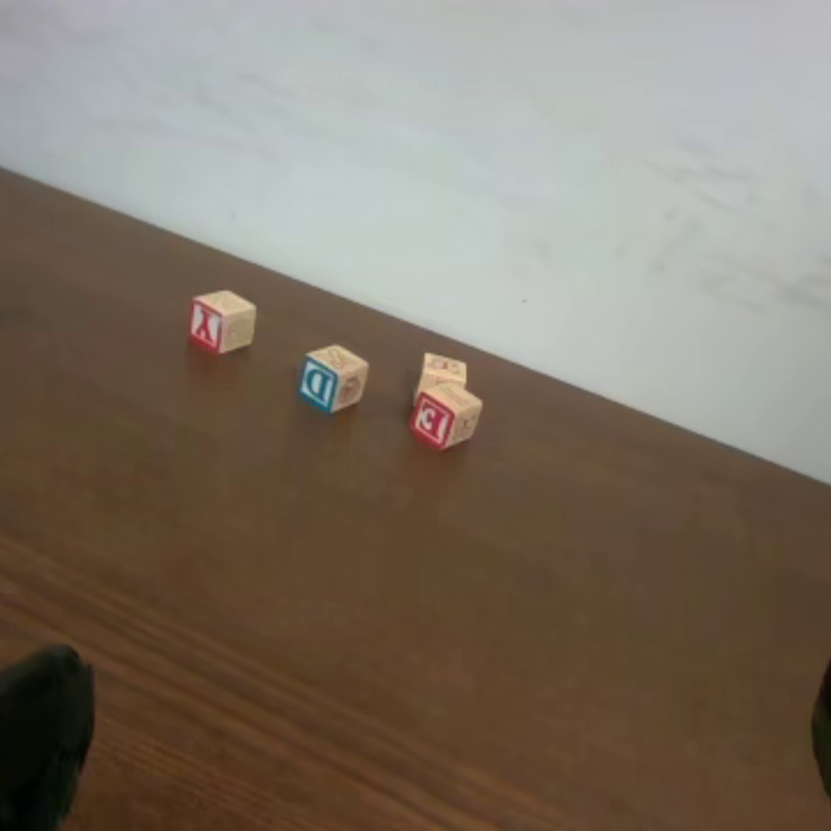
The width across the block at pixel column 335, row 370 works out to 41 mm.
